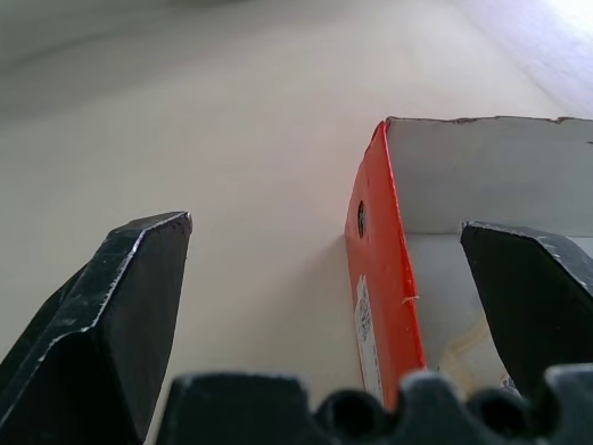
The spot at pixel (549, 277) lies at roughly 0.072 metres from the camera.
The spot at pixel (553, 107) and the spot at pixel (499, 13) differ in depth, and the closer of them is the spot at pixel (553, 107).
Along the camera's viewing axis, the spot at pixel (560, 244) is 0.076 metres out.
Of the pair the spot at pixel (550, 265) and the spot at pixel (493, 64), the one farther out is the spot at pixel (493, 64).
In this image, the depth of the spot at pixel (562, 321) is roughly 0.069 metres.
